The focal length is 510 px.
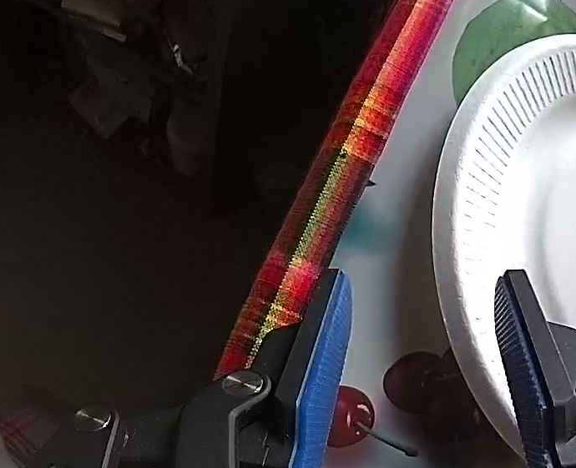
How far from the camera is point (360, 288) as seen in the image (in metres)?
0.14

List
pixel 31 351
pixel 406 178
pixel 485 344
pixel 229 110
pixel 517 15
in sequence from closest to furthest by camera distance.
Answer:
pixel 485 344 → pixel 406 178 → pixel 517 15 → pixel 229 110 → pixel 31 351

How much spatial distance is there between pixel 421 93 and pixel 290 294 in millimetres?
79

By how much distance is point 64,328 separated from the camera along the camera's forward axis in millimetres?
679

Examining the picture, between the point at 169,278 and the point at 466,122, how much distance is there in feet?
2.05

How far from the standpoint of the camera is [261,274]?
0.15 m

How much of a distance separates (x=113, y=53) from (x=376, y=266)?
1.308 feet

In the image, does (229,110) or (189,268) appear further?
(189,268)

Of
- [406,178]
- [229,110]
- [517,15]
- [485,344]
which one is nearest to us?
[485,344]

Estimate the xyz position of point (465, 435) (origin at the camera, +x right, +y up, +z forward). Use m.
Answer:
(0.049, -0.062, 0.139)

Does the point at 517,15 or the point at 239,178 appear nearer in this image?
the point at 517,15

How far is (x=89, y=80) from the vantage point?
0.71 m

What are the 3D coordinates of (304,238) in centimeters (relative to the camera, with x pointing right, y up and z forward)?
(0.5, -0.1, 14.6)

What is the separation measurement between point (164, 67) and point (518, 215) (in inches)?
14.67

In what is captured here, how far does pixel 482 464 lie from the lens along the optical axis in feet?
0.45

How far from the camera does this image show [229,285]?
28.81 inches

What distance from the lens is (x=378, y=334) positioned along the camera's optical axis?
142 millimetres

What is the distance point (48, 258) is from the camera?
27.30 inches

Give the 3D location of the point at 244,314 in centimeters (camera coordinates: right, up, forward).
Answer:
(-1.3, -2.2, 14.3)

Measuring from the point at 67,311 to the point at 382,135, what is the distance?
65.0 centimetres

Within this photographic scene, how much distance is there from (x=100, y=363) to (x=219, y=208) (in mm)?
287

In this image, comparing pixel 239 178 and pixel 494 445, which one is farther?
pixel 239 178

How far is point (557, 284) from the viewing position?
0.491 feet
